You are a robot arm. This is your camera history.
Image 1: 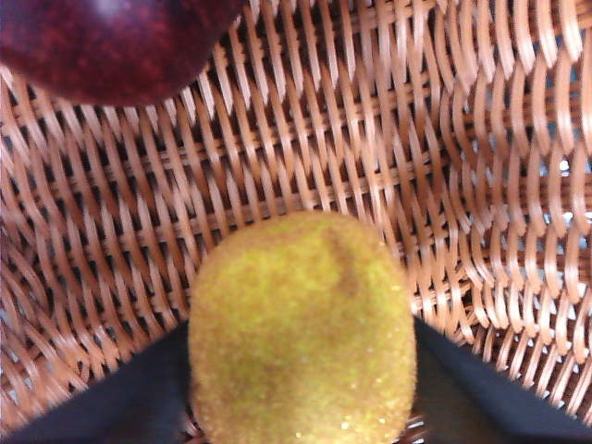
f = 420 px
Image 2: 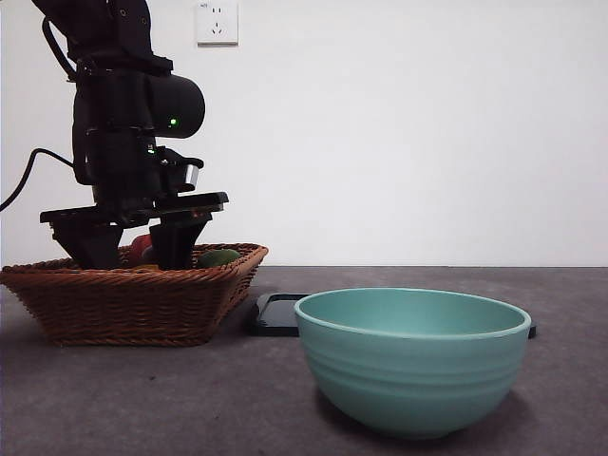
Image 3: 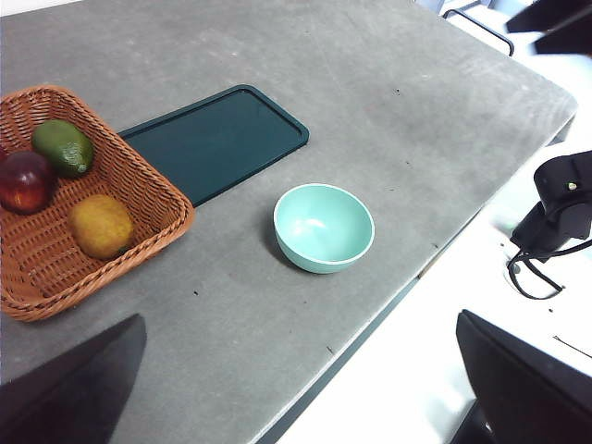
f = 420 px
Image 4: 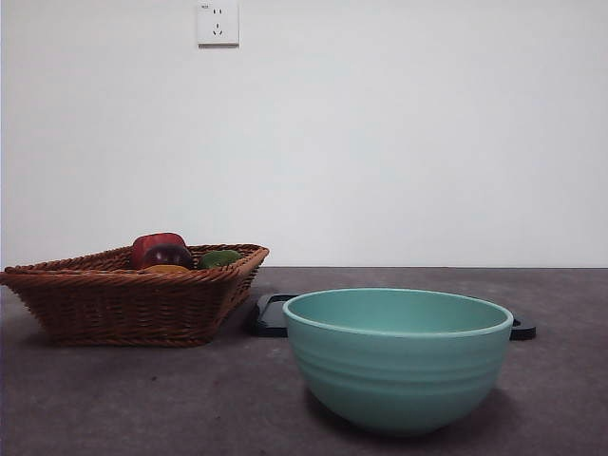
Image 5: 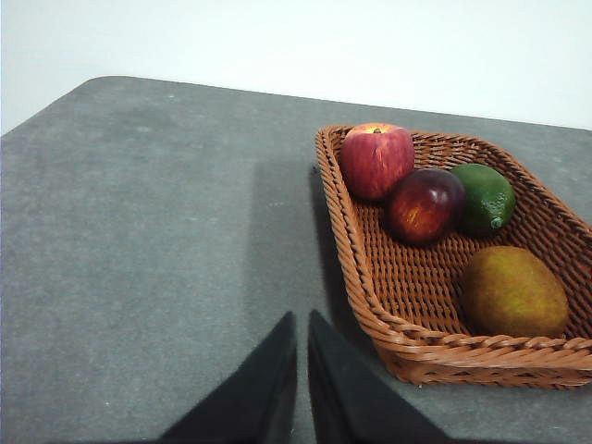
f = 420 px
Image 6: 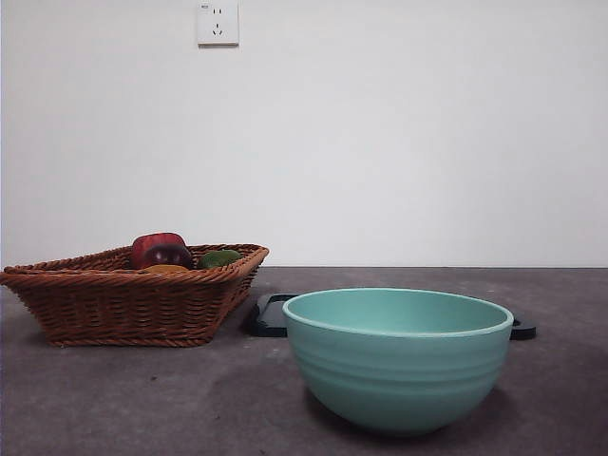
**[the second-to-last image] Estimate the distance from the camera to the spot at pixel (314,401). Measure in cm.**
11.2

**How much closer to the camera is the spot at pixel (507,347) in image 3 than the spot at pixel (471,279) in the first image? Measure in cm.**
4.4

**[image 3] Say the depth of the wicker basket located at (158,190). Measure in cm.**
46.5

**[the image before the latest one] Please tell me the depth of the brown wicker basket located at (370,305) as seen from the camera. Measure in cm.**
21.2

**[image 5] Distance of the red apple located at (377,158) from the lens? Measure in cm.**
36.4

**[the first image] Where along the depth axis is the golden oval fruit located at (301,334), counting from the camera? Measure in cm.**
8.8

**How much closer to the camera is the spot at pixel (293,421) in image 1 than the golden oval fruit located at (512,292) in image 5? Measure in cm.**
16.2

